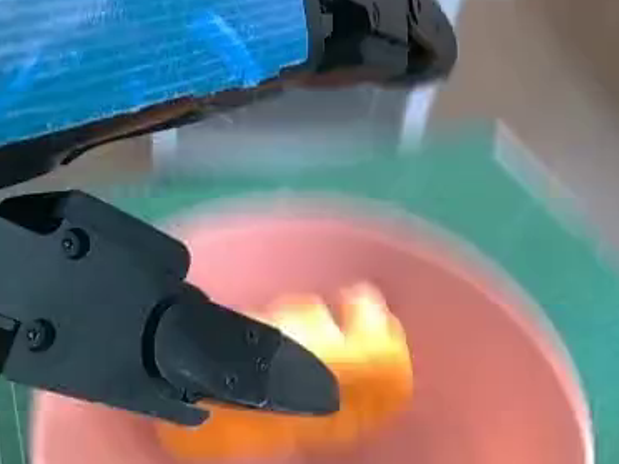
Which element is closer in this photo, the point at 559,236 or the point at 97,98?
the point at 97,98

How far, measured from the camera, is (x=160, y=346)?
97 millimetres

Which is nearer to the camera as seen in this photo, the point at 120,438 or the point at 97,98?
the point at 97,98

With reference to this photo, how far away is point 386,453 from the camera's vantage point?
0.275 m

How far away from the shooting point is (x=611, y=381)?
367 millimetres

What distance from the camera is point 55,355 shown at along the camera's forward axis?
0.086 m

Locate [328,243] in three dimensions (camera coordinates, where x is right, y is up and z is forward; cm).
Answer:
(0.9, -0.6, 30.1)

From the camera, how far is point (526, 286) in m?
0.412

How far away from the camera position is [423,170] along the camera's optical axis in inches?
19.05

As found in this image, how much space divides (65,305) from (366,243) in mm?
220

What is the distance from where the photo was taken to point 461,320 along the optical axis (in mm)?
282

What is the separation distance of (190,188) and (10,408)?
0.184 meters

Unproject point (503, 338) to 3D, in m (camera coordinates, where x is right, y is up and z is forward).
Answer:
(0.080, -0.044, 0.267)

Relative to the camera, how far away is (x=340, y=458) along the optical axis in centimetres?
27.6

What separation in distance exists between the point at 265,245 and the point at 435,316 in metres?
0.083

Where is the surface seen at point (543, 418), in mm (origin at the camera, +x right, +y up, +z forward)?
(88, -70, 241)

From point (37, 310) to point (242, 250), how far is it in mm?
209

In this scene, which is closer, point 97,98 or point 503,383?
point 97,98

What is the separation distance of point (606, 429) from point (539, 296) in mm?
93

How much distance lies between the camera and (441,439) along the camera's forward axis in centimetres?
27.0

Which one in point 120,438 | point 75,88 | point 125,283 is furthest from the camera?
point 120,438

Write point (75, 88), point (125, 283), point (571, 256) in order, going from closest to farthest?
point (75, 88)
point (125, 283)
point (571, 256)

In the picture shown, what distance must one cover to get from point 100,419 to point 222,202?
0.229 m
